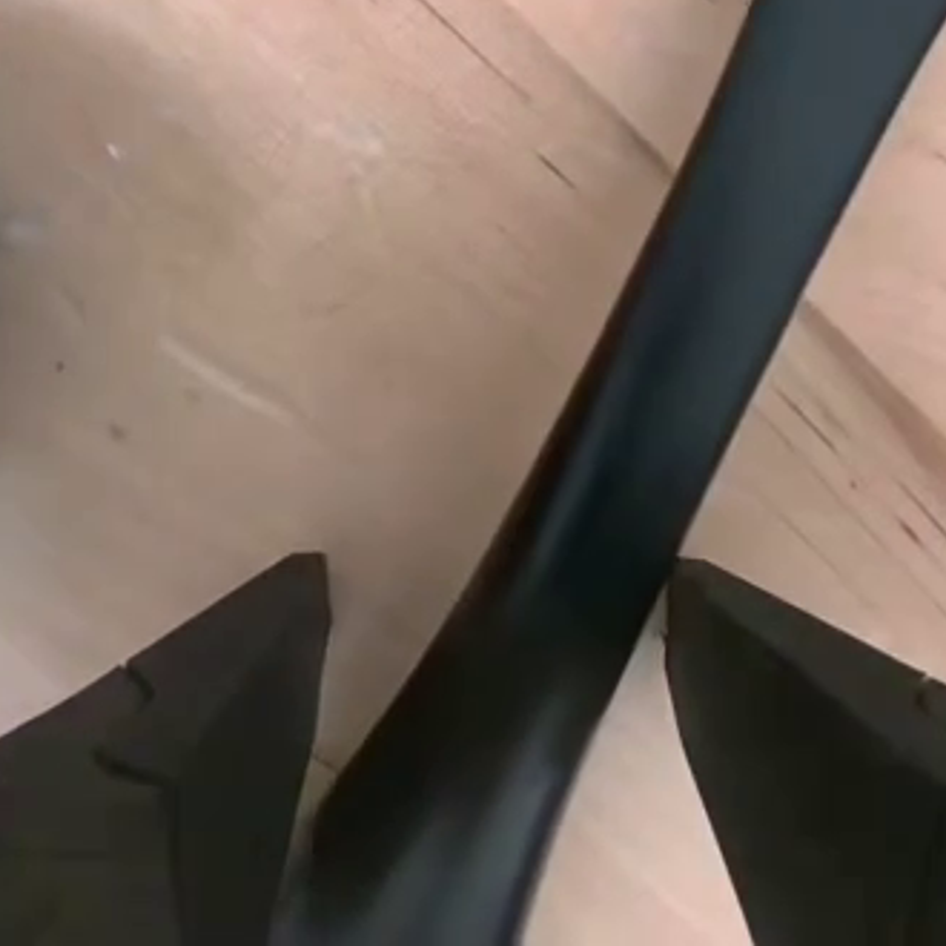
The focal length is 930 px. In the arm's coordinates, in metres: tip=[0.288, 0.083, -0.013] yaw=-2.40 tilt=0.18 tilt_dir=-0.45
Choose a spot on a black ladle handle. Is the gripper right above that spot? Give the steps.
Black ladle handle: pixel (660, 460)
Spot straight below the gripper: (509, 596)
Gap right in the picture ~ 0.015 m
Gap up in the picture ~ 0.018 m
Picture right, in the arm's axes = (cos(yaw), sin(yaw)) = (cos(-2.40), sin(-2.40)) = (-0.737, -0.675)
Picture up, in the arm's axes = (-sin(yaw), cos(yaw)) = (0.675, -0.737)
Move = gap right * picture right + gap up * picture up = 0.015 * (-0.737, -0.675) + 0.018 * (0.675, -0.737) = (0.001, -0.023) m
Goal = tip + move = (0.288, 0.083) + (0.001, -0.023) = (0.289, 0.060) m
Distance to move = sqrt(0.001**2 + (-0.023)**2) = 0.023 m
Lined up (within 0.02 m)? 0.023 >= 0.02, so no
